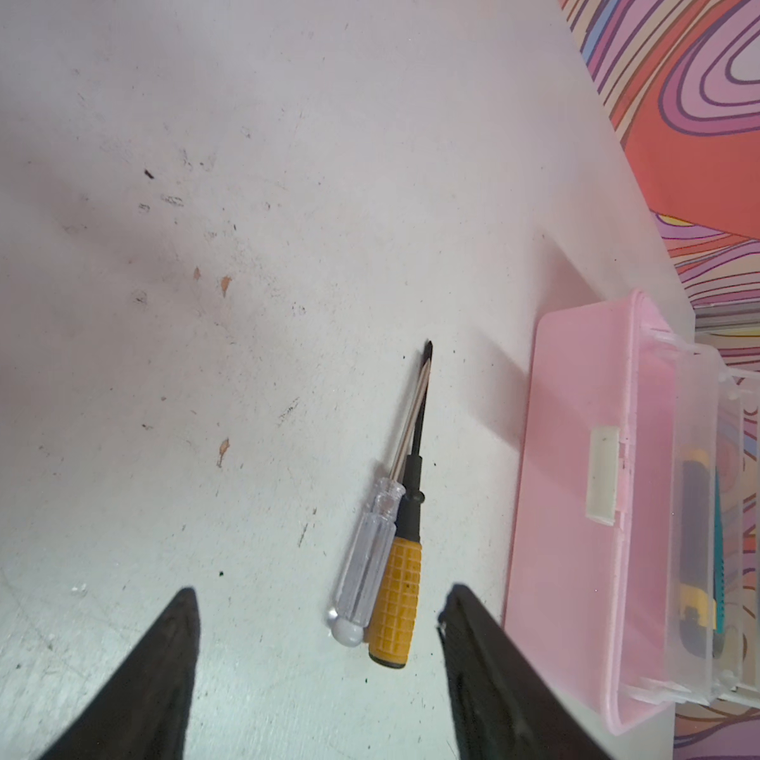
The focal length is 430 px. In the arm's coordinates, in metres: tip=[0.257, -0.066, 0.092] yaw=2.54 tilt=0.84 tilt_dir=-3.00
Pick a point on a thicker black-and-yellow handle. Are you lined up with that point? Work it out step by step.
Thicker black-and-yellow handle: pixel (392, 624)
Going straight down, the gripper lands at: (169, 530)
Offset right in the image ≈ 0.103 m
Offset up in the image ≈ -0.057 m
Image right, in the arm's axes = (cos(yaw), sin(yaw)) = (cos(2.54), sin(2.54)) = (-0.824, 0.566)
Image up, in the arm's axes = (-sin(yaw), cos(yaw)) = (-0.566, -0.824)
Move = offset right * image right + offset up * image up = 0.103 * (-0.824, 0.566) + (-0.057) * (-0.566, -0.824) = (-0.053, 0.105) m
New position = tip + move = (0.257, -0.066) + (-0.053, 0.105) = (0.204, 0.039) m
Distance to move = sqrt((-0.053)^2 + 0.105^2) = 0.118 m
Lined up (within 0.02 m)? 0.118 >= 0.02, so no
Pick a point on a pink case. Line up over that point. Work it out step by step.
Pink case: pixel (587, 597)
Going straight down, the gripper lands at: (169, 530)
Offset right in the image ≈ 0.242 m
Offset up in the image ≈ -0.069 m
Image right, in the arm's axes = (cos(yaw), sin(yaw)) = (cos(2.54), sin(2.54)) = (-0.824, 0.566)
Image up, in the arm's axes = (-sin(yaw), cos(yaw)) = (-0.566, -0.824)
Move = offset right * image right + offset up * image up = 0.242 * (-0.824, 0.566) + (-0.069) * (-0.566, -0.824) = (-0.160, 0.194) m
New position = tip + move = (0.257, -0.066) + (-0.160, 0.194) = (0.097, 0.128) m
Distance to move = sqrt((-0.160)^2 + 0.194^2) = 0.251 m
Lined up already (within 0.02 m)? 0.251 >= 0.02, so no
